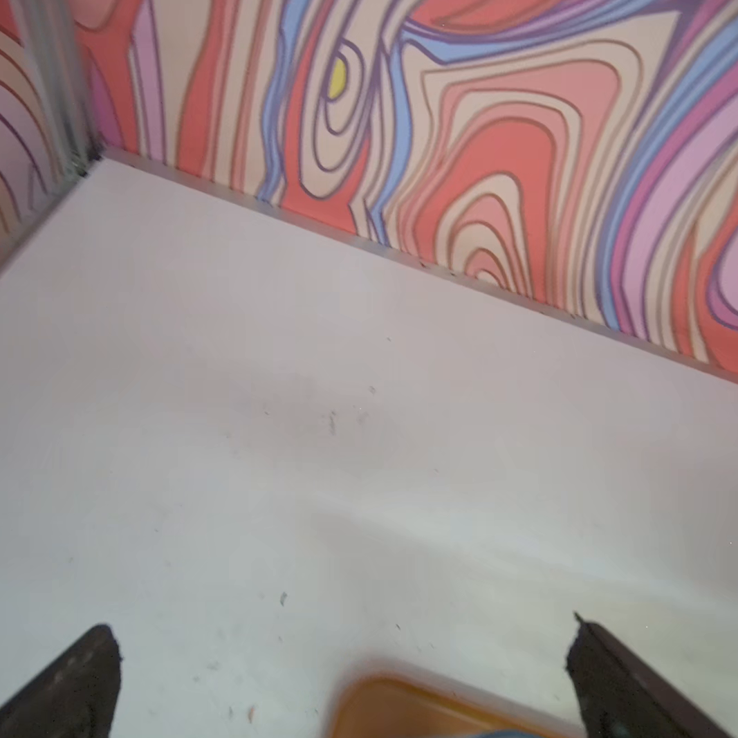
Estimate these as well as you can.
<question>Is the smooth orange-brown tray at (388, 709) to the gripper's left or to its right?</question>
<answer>Right</answer>
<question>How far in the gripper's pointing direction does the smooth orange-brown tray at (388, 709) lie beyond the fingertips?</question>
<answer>~11.8 centimeters</answer>
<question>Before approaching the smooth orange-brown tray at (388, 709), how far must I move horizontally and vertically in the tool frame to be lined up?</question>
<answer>Right: 3.0 centimeters, down: 21.6 centimeters</answer>
